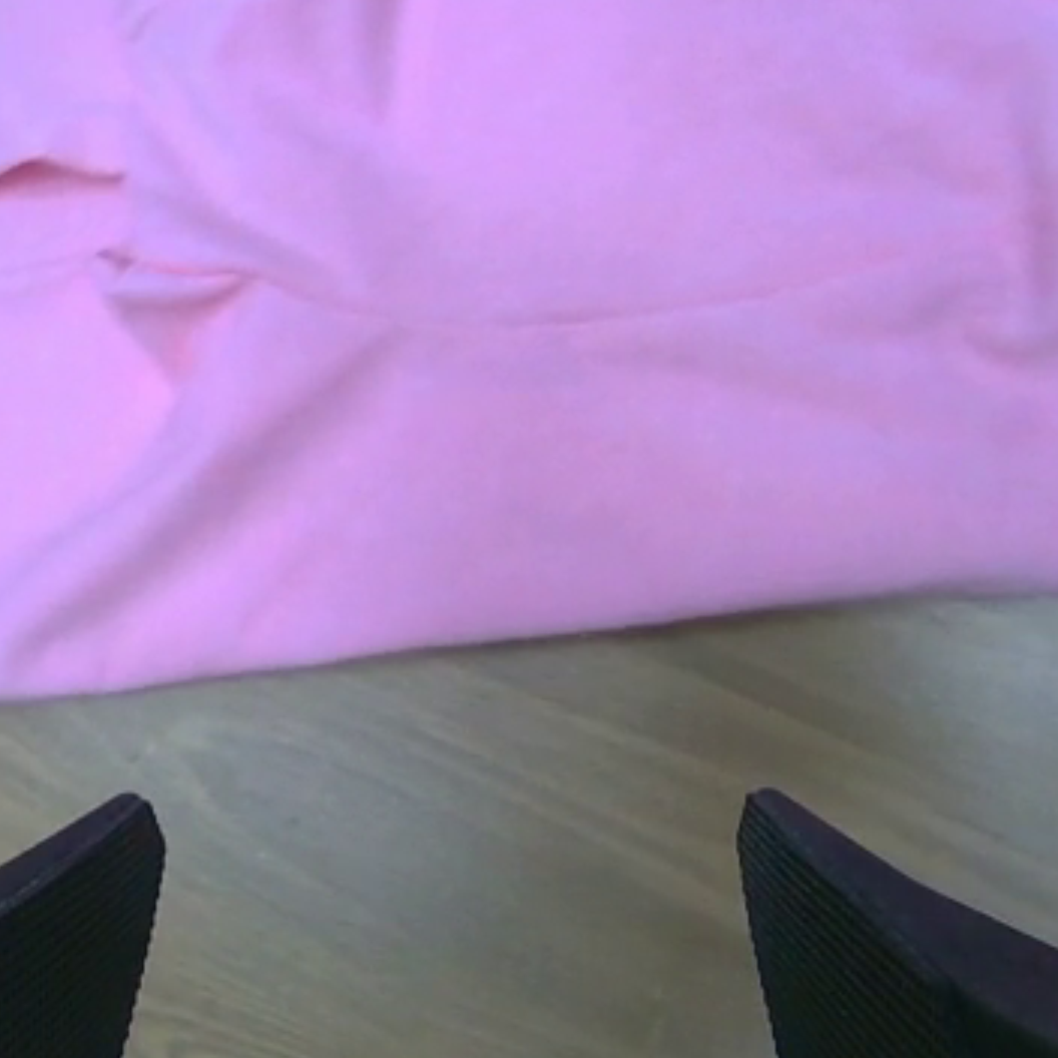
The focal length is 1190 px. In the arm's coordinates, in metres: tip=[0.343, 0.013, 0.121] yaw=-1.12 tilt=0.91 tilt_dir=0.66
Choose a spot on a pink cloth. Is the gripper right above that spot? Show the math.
Pink cloth: pixel (22, 314)
Where the gripper would land: (594, 760)
Gap right in the image ≈ -0.133 m
Gap up in the image ≈ 0.106 m
Image right, in the arm's axes = (cos(yaw), sin(yaw)) = (cos(-1.12), sin(-1.12)) = (0.436, -0.900)
Image up, in the arm's axes = (-sin(yaw), cos(yaw)) = (0.900, 0.436)
Move = gap right * image right + gap up * image up = -0.133 * (0.436, -0.900) + 0.106 * (0.900, 0.436) = (0.037, 0.166) m
Goal = tip + move = (0.343, 0.013) + (0.037, 0.166) = (0.380, 0.179) m
Distance to move = sqrt(0.037^2 + 0.166^2) = 0.170 m
Lined up (within 0.02 m)? 0.170 >= 0.02, so no
